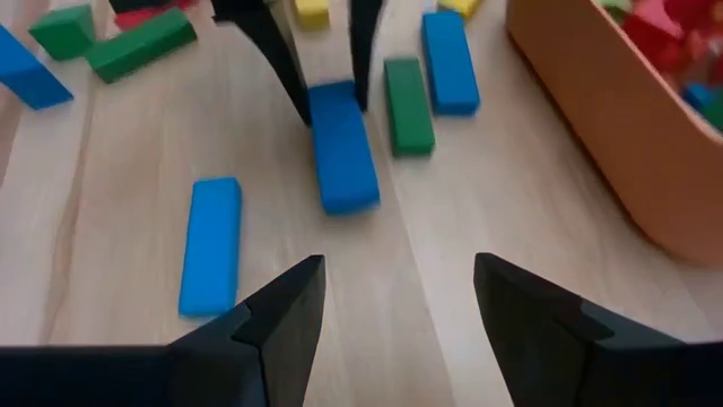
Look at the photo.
Laying a cloth over one half of the frame, right or left, which half leaves the green block at pixel (119, 55) covered?
=> Left
If a wipe transition reveals the image starting from the left edge, is the gripper revealed after or before the green block at pixel (119, 55)?
=> After
Pushing it toward the image centre, which direction does the long blue block at pixel (209, 283) go: left or right?
=> Right
